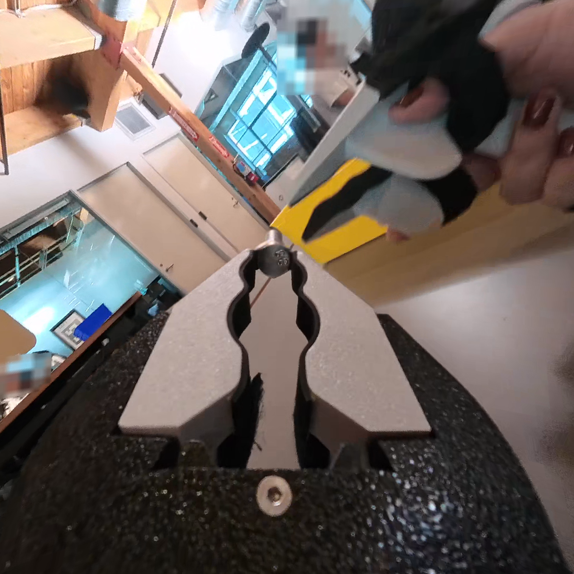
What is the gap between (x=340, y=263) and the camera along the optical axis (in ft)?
1.46

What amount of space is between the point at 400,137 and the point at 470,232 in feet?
0.56

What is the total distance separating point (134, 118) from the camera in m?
4.53

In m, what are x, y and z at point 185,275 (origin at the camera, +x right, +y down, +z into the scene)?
(-1.503, -0.174, 4.378)

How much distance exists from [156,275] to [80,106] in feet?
7.68

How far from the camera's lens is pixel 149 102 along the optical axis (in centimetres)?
470.6

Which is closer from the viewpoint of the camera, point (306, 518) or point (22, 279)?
point (306, 518)

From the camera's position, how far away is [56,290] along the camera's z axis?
131.18 inches

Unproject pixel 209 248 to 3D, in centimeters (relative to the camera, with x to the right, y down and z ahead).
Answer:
(-126.0, -62.2, 477.3)

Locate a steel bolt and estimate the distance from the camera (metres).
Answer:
(274, 266), 0.141 metres

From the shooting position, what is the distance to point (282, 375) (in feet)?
1.06

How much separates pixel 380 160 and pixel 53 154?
489.9 centimetres

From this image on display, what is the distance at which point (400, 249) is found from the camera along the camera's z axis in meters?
0.34

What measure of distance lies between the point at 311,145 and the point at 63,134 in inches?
144.41

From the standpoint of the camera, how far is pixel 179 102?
350.8 cm

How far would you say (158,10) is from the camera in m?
3.76

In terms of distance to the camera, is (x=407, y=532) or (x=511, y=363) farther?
(x=511, y=363)

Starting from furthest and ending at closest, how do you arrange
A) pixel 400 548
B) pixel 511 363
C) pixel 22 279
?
pixel 22 279 > pixel 511 363 > pixel 400 548

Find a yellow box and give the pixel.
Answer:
[328,192]
